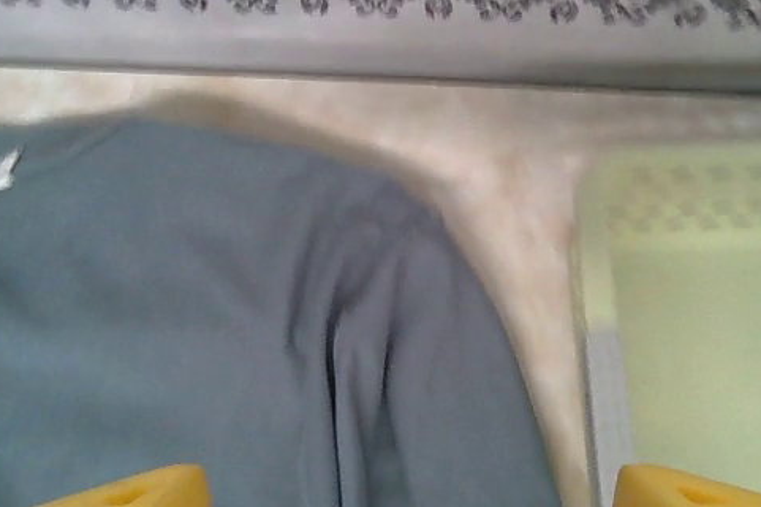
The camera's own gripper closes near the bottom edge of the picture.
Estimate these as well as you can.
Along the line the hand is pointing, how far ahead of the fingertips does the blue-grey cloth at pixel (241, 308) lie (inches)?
~7.4 in
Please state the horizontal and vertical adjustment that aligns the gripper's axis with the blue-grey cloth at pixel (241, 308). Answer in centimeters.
Left: 7.9 cm and down: 7.6 cm
